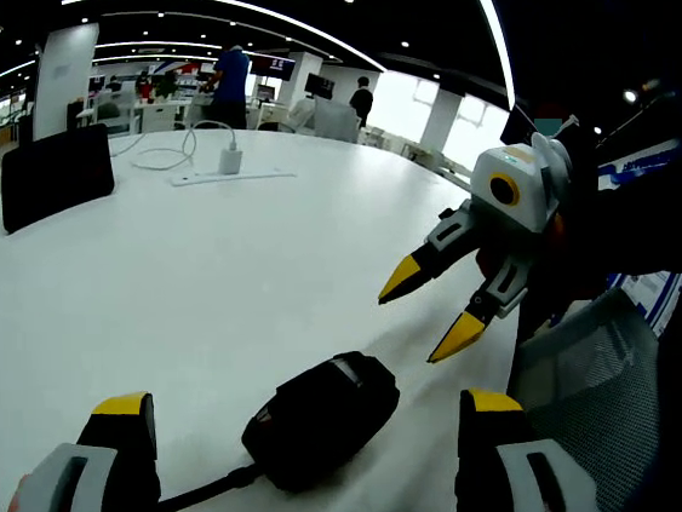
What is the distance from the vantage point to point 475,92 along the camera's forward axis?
4142 millimetres

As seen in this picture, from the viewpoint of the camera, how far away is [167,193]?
0.354 m

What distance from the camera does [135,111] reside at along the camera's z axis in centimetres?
180.2

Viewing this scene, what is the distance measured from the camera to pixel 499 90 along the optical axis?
141.21 inches

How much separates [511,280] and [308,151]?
869mm

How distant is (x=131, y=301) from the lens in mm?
175

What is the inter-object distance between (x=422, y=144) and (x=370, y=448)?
19.565 feet

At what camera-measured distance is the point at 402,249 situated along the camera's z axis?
1.428 ft

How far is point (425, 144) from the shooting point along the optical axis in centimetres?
515.0

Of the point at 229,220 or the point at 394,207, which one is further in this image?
the point at 394,207

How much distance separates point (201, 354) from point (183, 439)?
72mm

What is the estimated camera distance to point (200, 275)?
23.6 cm

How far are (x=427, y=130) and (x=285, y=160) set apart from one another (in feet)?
17.811

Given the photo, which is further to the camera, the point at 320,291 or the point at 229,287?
the point at 320,291

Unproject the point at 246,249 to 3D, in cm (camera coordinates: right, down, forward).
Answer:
(-11.3, -0.8, 29.6)

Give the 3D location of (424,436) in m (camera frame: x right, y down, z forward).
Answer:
(0.072, 0.146, 0.167)

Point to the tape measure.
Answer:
(322, 418)

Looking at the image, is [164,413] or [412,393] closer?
[164,413]
